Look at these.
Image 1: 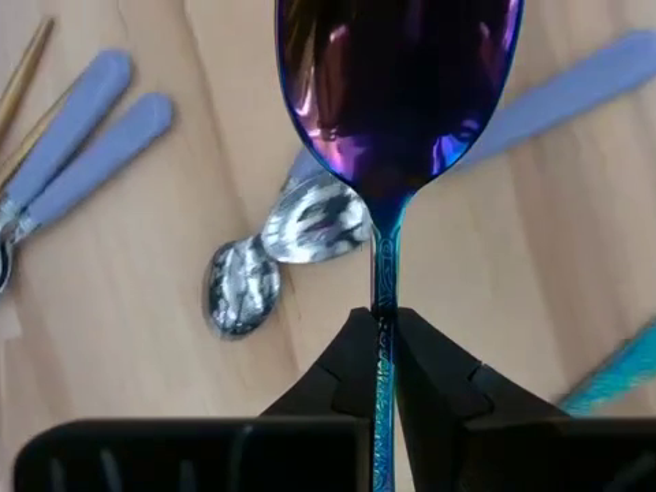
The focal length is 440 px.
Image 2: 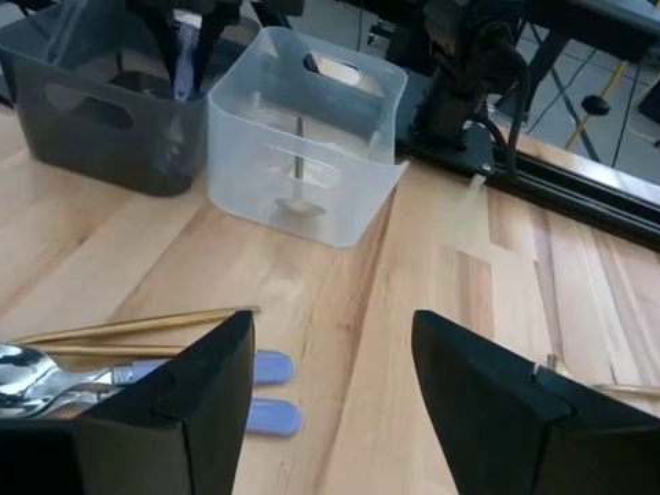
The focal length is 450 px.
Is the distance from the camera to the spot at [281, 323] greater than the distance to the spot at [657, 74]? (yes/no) no
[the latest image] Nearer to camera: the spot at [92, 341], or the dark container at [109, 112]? the spot at [92, 341]
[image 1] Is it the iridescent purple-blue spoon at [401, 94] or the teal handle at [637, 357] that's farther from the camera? the teal handle
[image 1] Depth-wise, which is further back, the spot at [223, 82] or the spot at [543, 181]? the spot at [223, 82]
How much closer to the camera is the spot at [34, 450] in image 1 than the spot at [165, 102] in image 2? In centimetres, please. 24.5 cm
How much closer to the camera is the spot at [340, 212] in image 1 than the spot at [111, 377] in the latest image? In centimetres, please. 3.7 cm
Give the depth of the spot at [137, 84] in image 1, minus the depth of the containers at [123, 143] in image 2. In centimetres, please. -9.5 cm
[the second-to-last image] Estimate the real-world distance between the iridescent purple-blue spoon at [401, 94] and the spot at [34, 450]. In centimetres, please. 8.0 cm
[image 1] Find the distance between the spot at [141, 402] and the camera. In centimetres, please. 21.9 cm
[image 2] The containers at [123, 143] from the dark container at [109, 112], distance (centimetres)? 2.4 cm
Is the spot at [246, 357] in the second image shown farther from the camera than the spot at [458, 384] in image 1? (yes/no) yes
